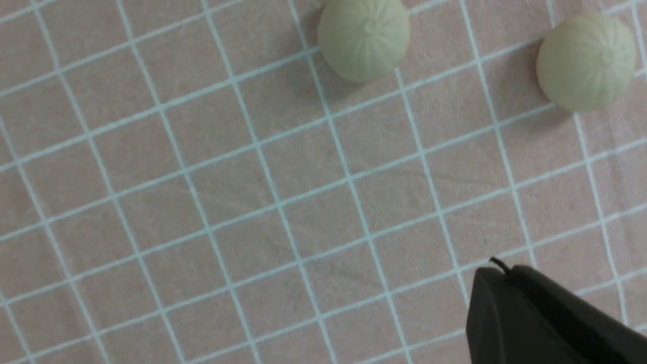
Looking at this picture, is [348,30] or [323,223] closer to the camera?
[348,30]

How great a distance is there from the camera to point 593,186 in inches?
11.70

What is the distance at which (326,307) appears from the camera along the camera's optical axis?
304 mm

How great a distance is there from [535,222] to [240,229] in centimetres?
19.2

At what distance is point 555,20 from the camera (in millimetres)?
282

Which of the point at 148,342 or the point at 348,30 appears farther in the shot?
the point at 148,342

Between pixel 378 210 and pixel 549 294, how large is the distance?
0.196 metres

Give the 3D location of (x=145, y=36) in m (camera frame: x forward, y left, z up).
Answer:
(0.279, 0.110, 0.092)

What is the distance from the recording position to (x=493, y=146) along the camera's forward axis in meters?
0.292

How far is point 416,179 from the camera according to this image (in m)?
0.294

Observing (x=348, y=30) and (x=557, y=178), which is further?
(x=557, y=178)

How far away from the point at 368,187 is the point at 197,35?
0.141 meters

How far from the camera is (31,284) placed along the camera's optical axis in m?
0.296

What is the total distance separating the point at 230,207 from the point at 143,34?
4.63 inches

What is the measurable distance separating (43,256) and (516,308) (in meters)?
0.298

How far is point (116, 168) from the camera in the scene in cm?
28.8

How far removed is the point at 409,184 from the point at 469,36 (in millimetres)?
98

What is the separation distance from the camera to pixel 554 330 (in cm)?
9.0

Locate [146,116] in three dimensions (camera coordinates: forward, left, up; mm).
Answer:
(285, 112, 45)

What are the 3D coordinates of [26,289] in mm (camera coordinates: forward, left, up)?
(297, 195, -66)

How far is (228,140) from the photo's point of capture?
11.33 inches
